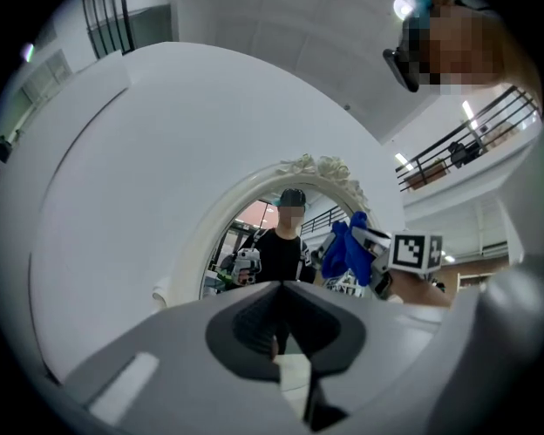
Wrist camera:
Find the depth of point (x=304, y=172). about 318 mm
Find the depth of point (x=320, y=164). about 324 mm
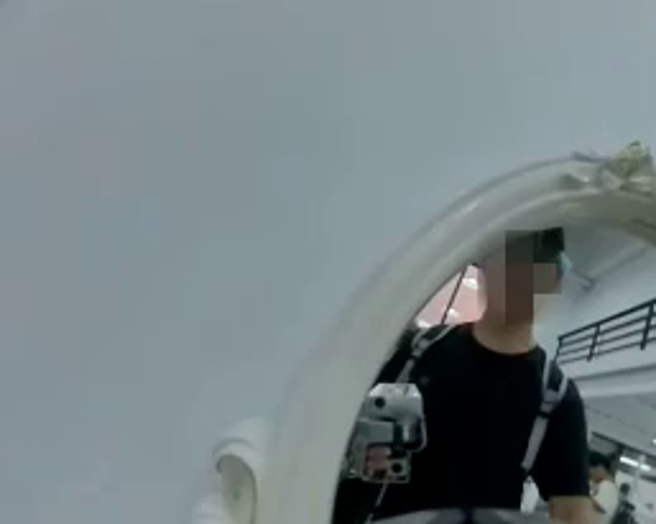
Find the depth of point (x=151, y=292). about 331 mm
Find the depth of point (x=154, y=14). about 478 mm
